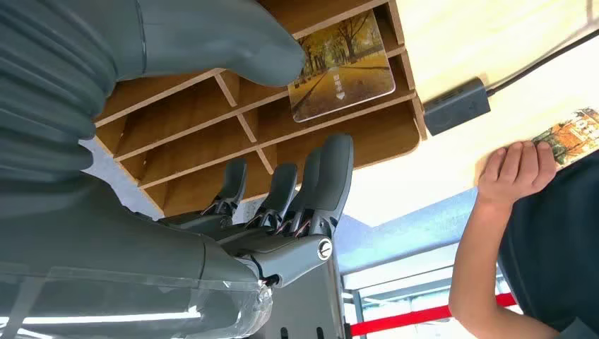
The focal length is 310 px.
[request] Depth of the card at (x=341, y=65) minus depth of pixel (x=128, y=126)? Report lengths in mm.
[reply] -61
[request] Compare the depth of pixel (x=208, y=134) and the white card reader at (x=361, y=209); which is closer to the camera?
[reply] no white card reader in this image
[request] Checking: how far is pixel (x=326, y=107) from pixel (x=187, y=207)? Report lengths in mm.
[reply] 126
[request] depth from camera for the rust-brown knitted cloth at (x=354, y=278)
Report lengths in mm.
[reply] not visible
